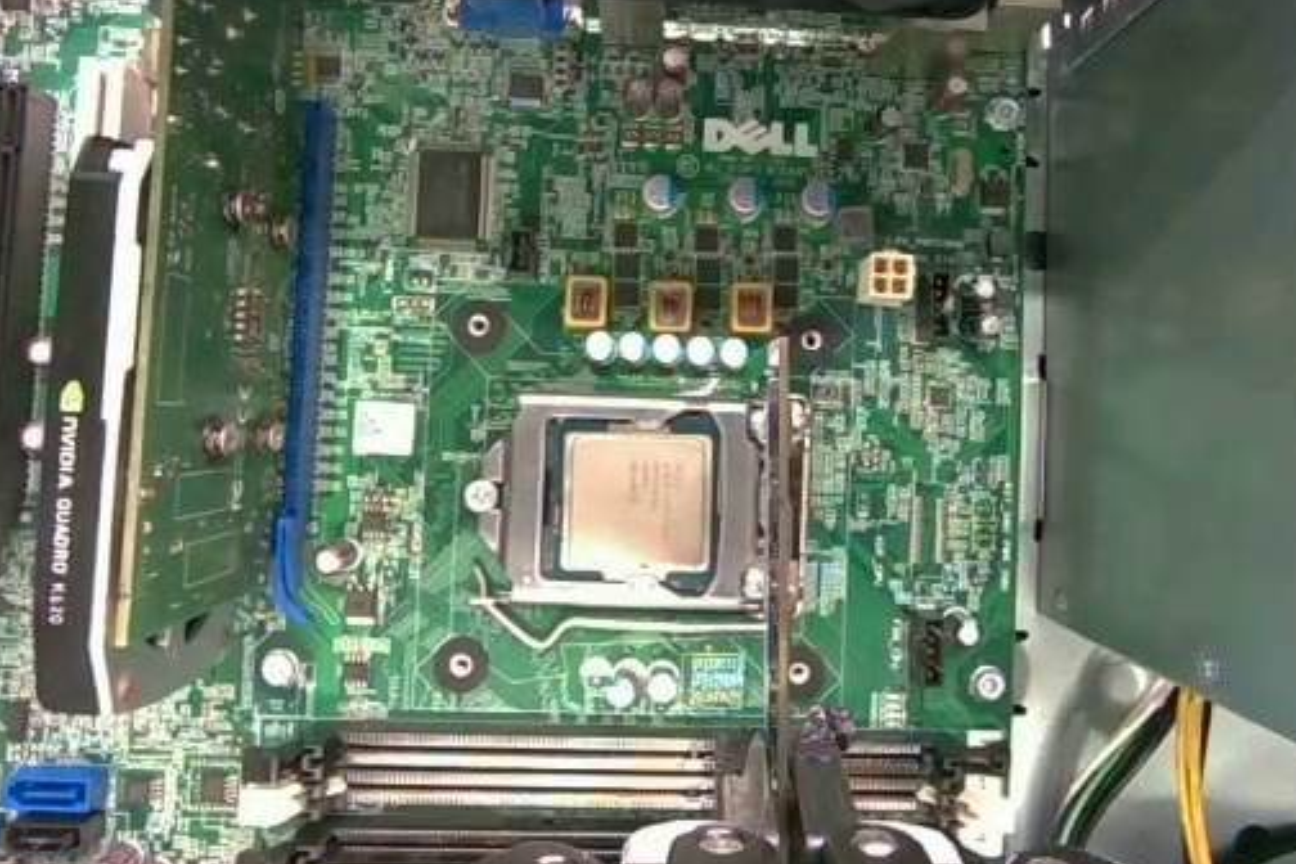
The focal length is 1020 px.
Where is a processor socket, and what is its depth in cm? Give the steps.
Location: (628, 505)
Edges: (618, 605), (627, 397)
Apparent span = sqrt((627 - 618)**2 + (605 - 397)**2) = 208 px
Physical span ~ 4.6 cm
Distance = focal length * physical span / apparent span = 1020 * 4.6 / 208 = 22.6 cm
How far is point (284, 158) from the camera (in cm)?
20.5
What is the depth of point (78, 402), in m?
0.154
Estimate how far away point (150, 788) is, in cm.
21.7
